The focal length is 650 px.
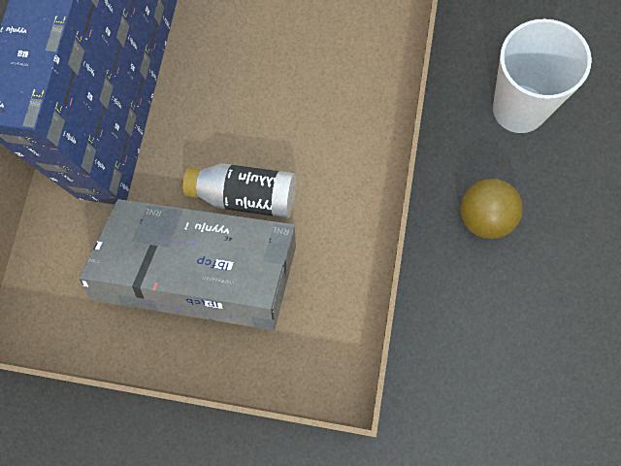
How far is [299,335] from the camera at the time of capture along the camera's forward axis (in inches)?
24.82

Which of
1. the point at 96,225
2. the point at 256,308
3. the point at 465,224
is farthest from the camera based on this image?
the point at 96,225

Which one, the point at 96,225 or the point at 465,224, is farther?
the point at 96,225

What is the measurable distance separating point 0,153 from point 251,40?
28.4 cm

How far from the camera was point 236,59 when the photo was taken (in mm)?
713

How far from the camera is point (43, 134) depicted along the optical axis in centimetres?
50.5

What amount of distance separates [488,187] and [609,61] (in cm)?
21.6

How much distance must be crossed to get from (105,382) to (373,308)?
0.829 ft

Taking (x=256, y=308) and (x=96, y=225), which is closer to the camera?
(x=256, y=308)

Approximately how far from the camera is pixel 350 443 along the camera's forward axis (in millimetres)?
604

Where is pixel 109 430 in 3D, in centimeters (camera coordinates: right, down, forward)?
(-19.2, 18.9, 62.5)

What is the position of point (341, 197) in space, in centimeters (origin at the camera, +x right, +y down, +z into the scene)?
(3.1, -3.6, 66.2)

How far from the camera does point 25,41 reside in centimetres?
51.3

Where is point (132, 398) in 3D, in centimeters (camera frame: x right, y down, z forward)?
(-17.2, 16.0, 63.1)

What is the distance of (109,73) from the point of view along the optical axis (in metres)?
0.599

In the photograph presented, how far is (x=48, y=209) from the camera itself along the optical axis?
0.686 meters

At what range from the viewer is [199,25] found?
2.386 ft

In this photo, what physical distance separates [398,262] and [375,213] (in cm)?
10.0

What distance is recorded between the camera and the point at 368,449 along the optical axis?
0.601 m

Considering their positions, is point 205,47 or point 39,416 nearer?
point 39,416

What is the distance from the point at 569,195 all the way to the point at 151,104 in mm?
443

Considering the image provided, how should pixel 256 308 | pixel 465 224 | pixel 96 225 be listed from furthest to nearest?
pixel 96 225 > pixel 465 224 > pixel 256 308

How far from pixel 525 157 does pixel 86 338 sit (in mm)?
474
